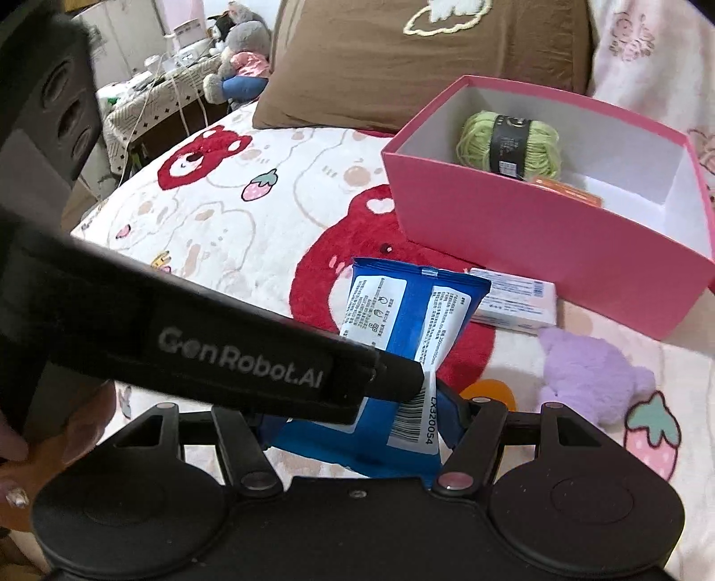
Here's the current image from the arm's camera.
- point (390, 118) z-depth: 447mm
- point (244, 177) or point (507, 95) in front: point (507, 95)
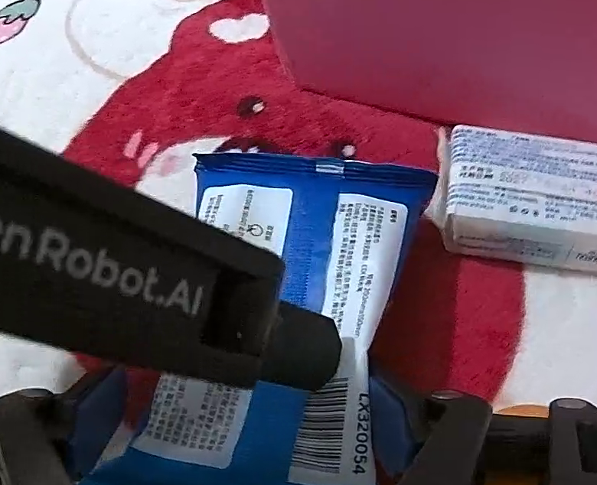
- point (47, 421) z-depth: 82mm
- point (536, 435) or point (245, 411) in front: point (536, 435)
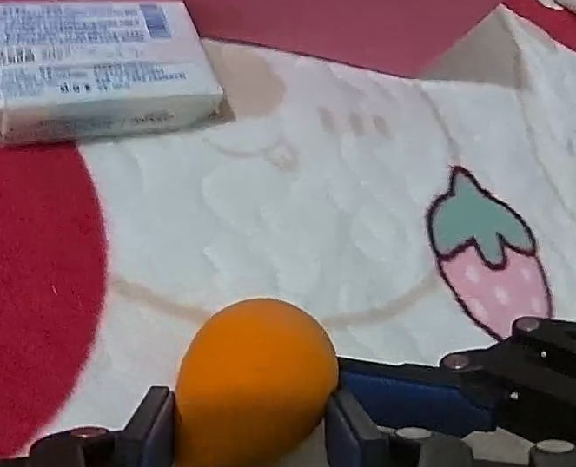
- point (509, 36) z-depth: 351mm
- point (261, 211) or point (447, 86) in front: point (261, 211)
